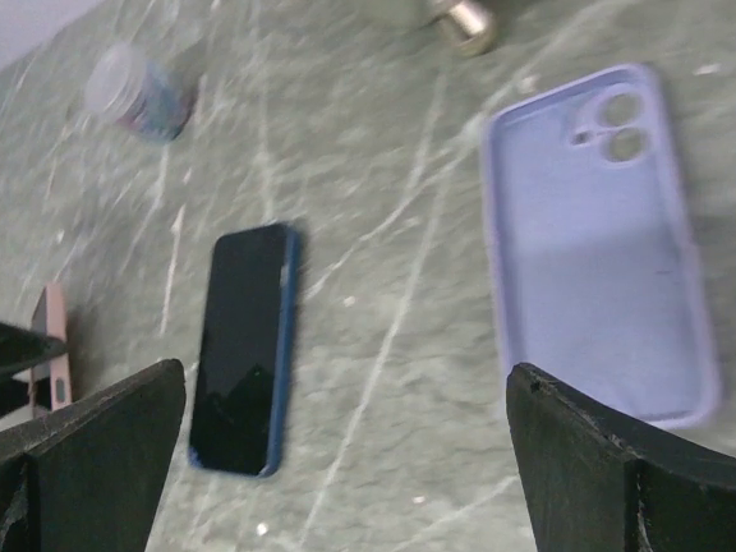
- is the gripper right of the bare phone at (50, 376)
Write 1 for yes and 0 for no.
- 1
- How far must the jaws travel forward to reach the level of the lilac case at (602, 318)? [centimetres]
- 5.7 cm
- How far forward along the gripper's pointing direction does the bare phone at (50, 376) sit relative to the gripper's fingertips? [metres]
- 0.138 m
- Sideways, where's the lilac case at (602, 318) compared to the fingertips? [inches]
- 4.0 in right
